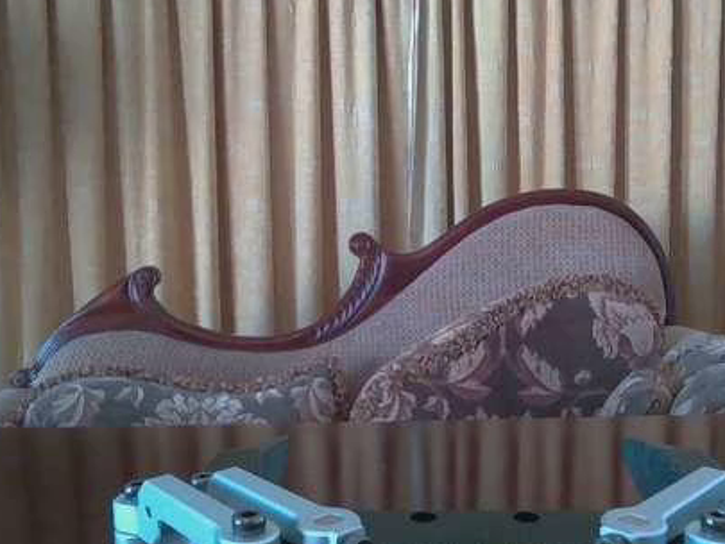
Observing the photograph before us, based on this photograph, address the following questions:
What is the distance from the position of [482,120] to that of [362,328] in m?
0.930

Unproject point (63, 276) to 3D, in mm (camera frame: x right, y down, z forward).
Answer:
(-994, 16, 2430)

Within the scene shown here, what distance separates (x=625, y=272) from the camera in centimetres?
170.5

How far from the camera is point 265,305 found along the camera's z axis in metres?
2.362

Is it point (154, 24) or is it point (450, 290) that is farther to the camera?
point (154, 24)

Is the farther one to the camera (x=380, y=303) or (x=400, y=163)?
(x=400, y=163)

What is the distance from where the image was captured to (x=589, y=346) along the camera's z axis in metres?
1.499

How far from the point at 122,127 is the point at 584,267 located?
1563 mm

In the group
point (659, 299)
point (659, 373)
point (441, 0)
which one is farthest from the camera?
point (441, 0)

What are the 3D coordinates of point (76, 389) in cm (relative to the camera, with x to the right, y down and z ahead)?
(-62.6, 25.9, 158.9)

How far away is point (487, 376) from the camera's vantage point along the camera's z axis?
4.997 feet

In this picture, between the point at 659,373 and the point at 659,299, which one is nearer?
the point at 659,373

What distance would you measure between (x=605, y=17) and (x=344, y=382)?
1550mm

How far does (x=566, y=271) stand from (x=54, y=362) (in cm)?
129.6

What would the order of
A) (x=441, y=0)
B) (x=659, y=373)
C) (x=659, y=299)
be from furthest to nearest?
(x=441, y=0), (x=659, y=299), (x=659, y=373)

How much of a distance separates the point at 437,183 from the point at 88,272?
1203mm

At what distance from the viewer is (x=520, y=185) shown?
235.5 centimetres

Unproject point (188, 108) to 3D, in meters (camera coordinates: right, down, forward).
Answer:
(-0.561, -0.535, 2.356)

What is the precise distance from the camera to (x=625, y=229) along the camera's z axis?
176.2 centimetres

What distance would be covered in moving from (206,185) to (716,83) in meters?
1.749

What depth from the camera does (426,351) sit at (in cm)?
158.2

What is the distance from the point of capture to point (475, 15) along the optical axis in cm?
231.9

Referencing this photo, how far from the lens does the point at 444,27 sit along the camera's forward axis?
2308 millimetres
